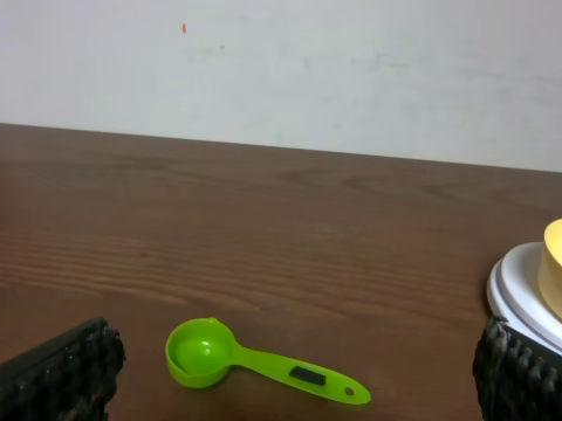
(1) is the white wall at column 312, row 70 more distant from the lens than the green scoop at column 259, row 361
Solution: yep
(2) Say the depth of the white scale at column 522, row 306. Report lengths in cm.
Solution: approx. 28.3 cm
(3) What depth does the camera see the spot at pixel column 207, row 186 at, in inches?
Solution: approx. 19.6 in
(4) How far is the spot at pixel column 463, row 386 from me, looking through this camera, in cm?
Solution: approx. 26.5 cm
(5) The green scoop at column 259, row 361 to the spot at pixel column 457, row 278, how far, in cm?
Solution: approx. 21.6 cm
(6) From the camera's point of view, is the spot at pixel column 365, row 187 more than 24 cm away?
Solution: yep
